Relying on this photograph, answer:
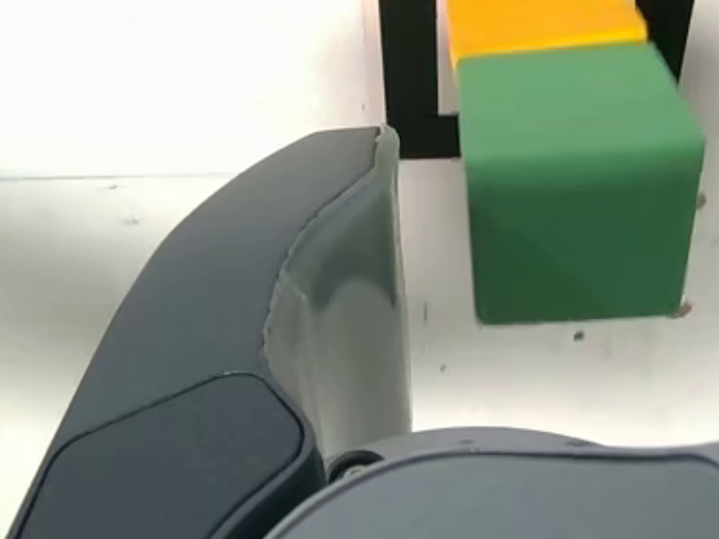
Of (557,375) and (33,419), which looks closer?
(557,375)

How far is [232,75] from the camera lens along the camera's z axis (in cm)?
24.6

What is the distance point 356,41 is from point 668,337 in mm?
184

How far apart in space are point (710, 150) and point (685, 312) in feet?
0.26

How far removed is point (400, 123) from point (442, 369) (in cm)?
12.7

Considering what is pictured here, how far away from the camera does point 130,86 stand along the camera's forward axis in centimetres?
25.1

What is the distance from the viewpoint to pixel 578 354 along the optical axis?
12.73 inches

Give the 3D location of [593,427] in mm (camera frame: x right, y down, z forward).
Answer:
(111, 74, 355)

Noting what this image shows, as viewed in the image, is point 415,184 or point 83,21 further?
point 415,184

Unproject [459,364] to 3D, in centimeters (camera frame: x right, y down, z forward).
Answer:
(4.4, 4.1, 33.3)

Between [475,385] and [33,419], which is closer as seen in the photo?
[475,385]

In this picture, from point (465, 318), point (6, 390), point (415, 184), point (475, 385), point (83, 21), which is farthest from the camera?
point (6, 390)

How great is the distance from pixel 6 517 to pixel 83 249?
0.22 meters

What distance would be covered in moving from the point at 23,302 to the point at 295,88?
0.16 m

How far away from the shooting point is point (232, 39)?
23.7 cm

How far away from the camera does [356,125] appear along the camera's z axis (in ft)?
0.83

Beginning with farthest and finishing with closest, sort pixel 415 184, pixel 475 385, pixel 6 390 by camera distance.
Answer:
pixel 6 390
pixel 475 385
pixel 415 184

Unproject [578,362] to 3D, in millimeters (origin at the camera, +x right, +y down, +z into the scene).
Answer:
(96, 40, 327)

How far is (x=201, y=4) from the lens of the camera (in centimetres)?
23.0

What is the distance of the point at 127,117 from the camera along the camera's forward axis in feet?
0.85

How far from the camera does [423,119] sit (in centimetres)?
25.2

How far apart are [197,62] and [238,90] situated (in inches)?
0.63

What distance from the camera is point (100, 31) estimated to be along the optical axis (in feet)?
0.78
